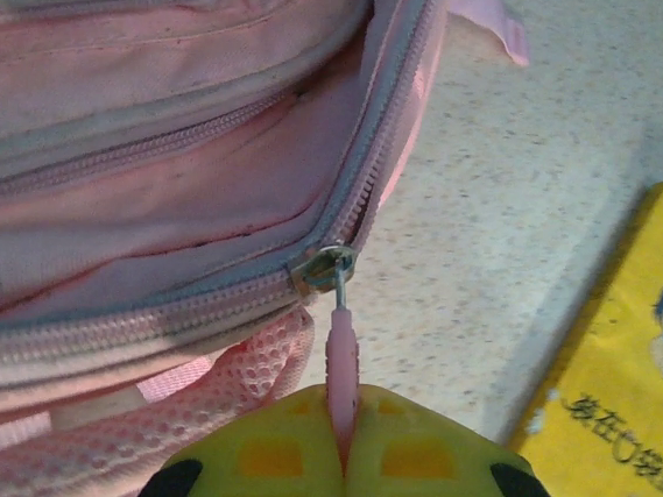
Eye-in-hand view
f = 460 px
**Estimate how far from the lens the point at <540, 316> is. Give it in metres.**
Approx. 0.231 m

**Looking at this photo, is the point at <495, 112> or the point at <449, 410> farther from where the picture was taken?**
The point at <495, 112>

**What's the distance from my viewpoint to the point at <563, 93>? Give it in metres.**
Approx. 0.272 m

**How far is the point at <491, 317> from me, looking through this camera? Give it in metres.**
Approx. 0.222 m

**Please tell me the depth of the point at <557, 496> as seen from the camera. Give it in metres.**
Approx. 0.198 m

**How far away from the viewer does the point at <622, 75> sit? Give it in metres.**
Approx. 0.293 m

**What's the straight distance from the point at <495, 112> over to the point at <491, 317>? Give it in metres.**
Approx. 0.115 m

